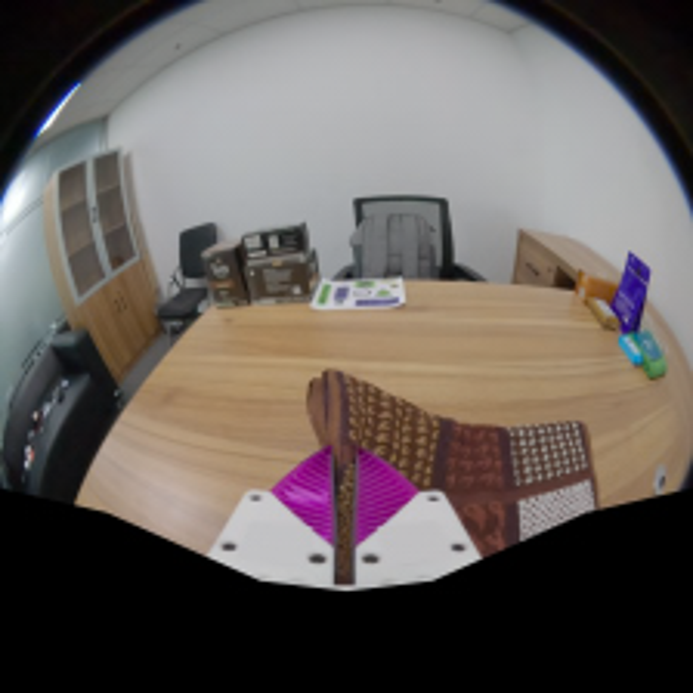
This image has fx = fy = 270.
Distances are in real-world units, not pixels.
The spot at pixel (218,187) lies at a distance from the spot at pixel (131,301) of about 1.14 m.
Measured from the camera, the spot at pixel (131,301) is 1.62 m away.
The segment joining the spot at pixel (505,230) and the spot at pixel (239,134) has a length of 1.77 m.
The distance between the lens and the spot at pixel (218,187) is 1.42 m.
From the camera's viewpoint, the closer of the spot at pixel (505,230) and the spot at pixel (307,116) is the spot at pixel (307,116).
